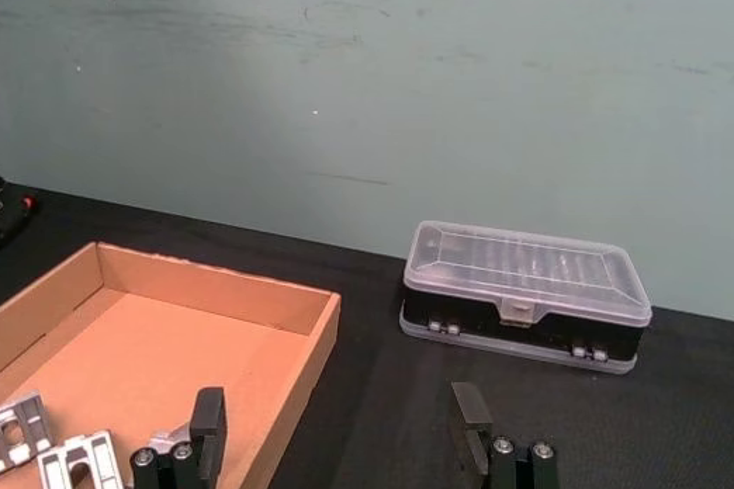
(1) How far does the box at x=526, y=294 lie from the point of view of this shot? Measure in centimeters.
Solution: Close to 36.2 cm.
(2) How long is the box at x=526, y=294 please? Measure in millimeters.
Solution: Estimated 153 mm.
